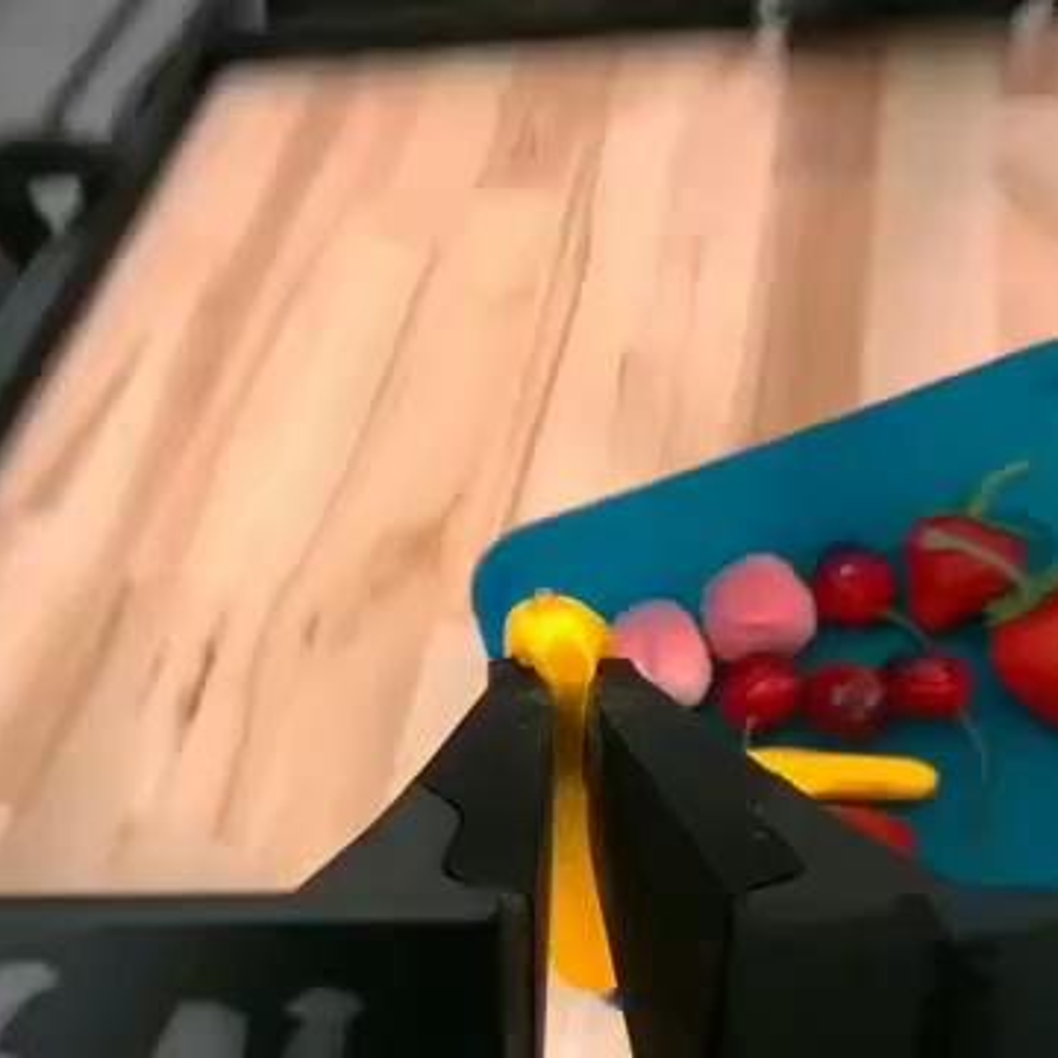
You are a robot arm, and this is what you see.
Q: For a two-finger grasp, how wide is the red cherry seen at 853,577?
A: 2.4 cm.
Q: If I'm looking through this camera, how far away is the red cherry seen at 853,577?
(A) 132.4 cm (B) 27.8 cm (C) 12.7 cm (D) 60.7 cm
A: B
